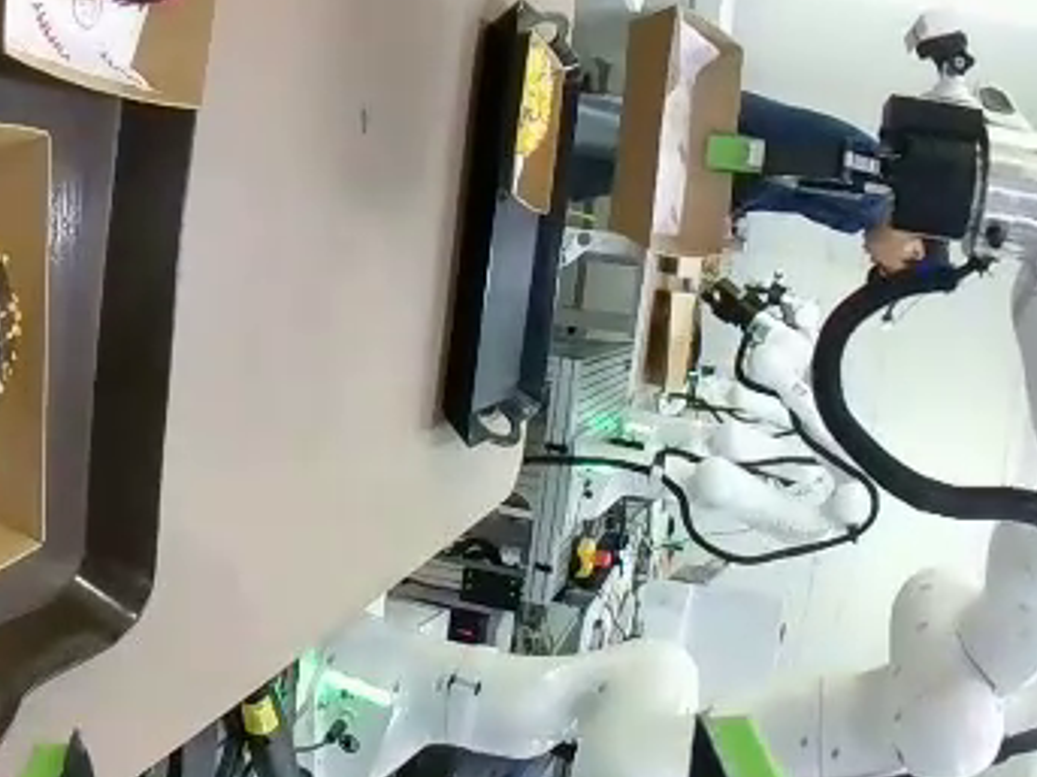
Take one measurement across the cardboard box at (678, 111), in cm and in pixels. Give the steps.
True span ≈ 14.7 cm
Endpoints: (668, 251), (686, 13)
Span in pixels = √((686 − 668)² + (251 − 13)²) = 239 px
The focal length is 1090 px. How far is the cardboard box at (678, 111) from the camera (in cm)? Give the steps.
Depth = focal length × true span ÷ span in pixels = 1090 × 14.7 ÷ 239 = 67.0 cm
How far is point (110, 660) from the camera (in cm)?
48.4
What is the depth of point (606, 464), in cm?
289.2
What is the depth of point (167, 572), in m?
0.529
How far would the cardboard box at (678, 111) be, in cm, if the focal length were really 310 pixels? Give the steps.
Depth = focal length × true span ÷ span in pixels = 310 × 14.7 ÷ 239 = 19.1 cm
